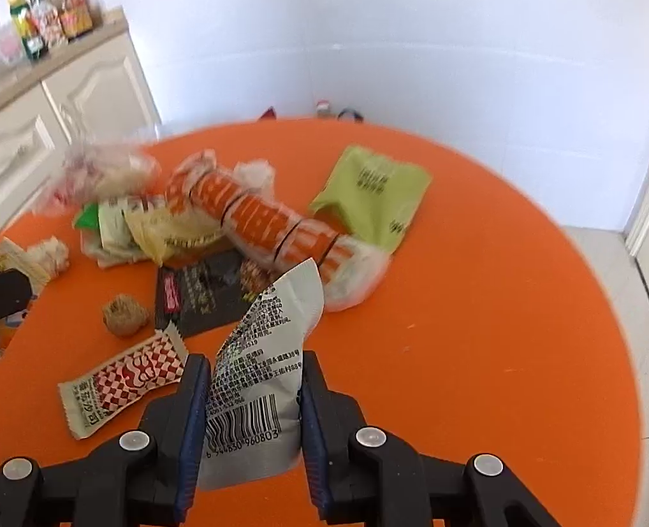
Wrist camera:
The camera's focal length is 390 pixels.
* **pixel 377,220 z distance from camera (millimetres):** 260
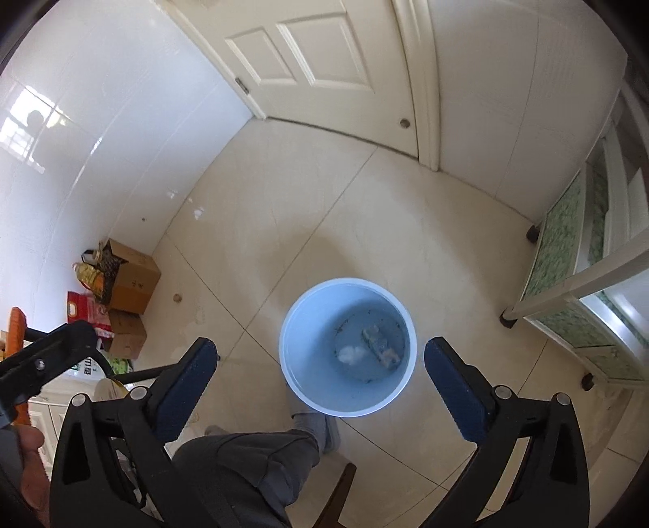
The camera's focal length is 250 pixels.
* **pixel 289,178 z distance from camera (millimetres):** 950
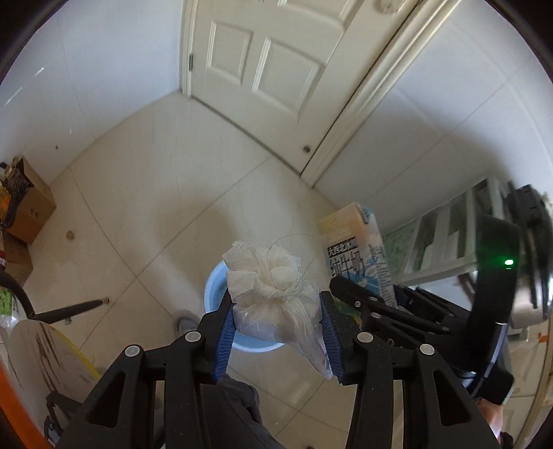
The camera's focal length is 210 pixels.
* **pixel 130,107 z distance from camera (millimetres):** 768
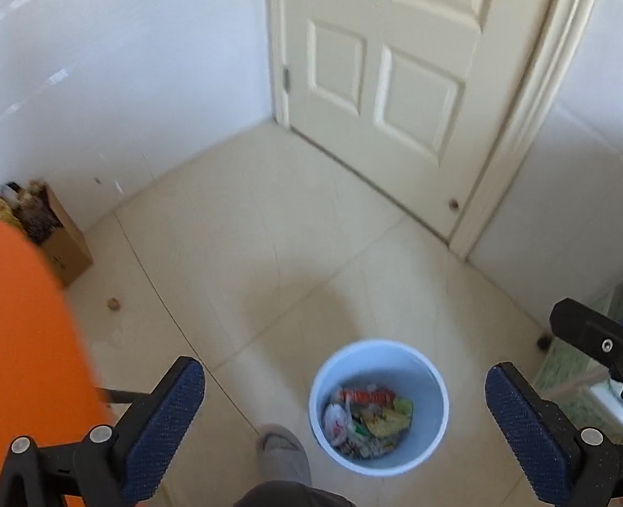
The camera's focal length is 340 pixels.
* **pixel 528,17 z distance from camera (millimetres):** 471
